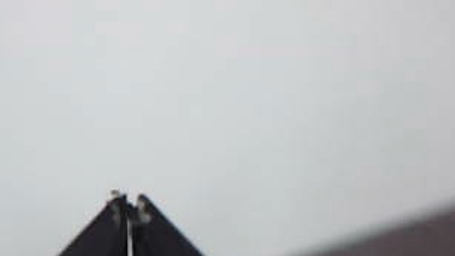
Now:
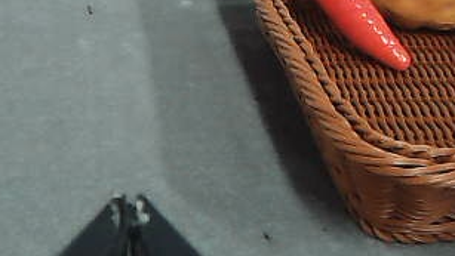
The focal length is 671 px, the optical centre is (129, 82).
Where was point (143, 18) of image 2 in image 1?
out of view
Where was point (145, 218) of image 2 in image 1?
on the gripper
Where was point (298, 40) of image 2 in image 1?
out of view
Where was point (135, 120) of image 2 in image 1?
out of view
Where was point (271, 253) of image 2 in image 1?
out of view
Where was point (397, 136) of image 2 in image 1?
out of view
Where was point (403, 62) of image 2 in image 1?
out of view
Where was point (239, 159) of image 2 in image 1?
out of view
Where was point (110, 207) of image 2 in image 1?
on the gripper
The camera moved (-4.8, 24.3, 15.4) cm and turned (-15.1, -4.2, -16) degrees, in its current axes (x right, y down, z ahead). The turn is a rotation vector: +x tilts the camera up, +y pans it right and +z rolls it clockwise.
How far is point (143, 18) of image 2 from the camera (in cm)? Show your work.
In image 1: out of view, so can't triangulate
Depth ≈ 49.8 cm
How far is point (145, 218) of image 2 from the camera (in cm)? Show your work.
In image 1: it moves with the camera, so can't triangulate
Depth ≈ 11.8 cm
